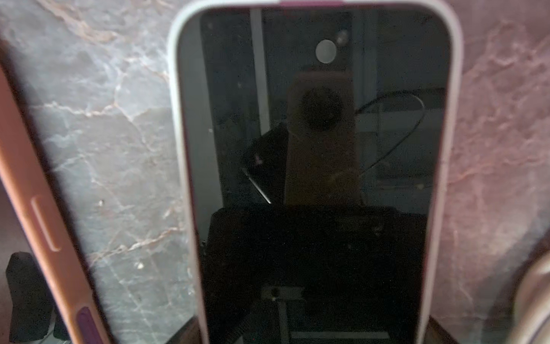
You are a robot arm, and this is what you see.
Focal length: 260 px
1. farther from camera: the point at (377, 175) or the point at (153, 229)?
The point at (153, 229)
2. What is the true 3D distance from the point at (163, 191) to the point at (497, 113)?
0.109 metres
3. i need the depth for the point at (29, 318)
0.104 metres
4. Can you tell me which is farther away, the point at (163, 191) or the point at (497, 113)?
The point at (163, 191)
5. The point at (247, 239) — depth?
0.083 metres
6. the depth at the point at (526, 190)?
0.073 metres
